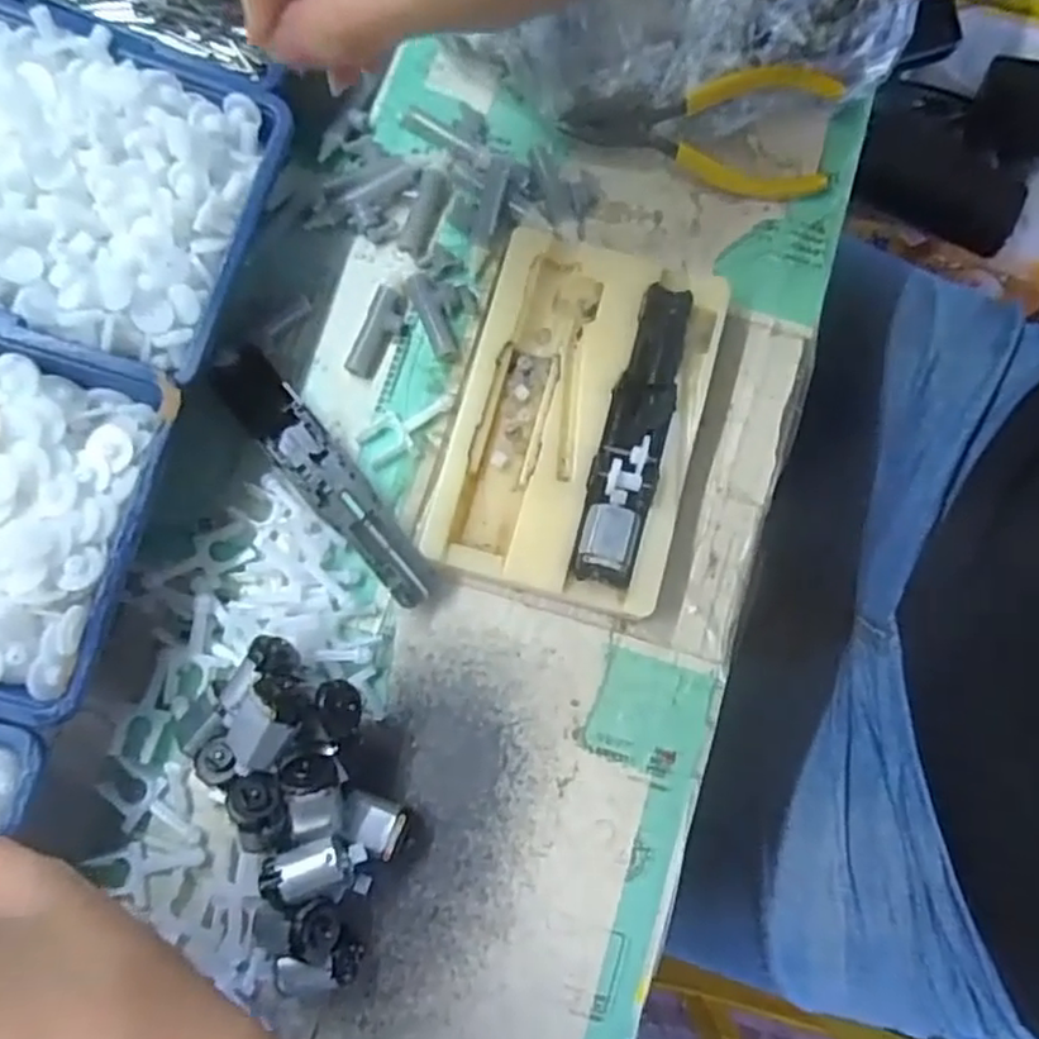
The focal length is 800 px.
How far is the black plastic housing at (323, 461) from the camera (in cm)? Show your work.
Edges: (227, 359), (427, 600)
Physical size ≈ 12.2 cm
Apparent size = √((427 − 227)² + (600 − 359)²) = 313 px
Distance from the camera = focal length × physical size / apparent size = 800 × 12.2 / 313 = 31.2 cm
